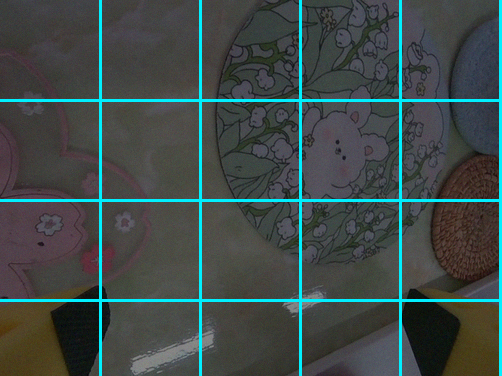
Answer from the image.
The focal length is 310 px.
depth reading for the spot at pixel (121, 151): 0.147 m
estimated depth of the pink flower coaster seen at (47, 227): 0.138 m
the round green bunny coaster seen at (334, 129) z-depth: 0.191 m
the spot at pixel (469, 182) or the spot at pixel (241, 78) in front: the spot at pixel (241, 78)
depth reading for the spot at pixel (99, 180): 0.145 m
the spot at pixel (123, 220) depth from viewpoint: 0.151 m
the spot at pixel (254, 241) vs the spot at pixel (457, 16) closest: the spot at pixel (254, 241)
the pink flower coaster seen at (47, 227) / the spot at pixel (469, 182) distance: 0.287 m
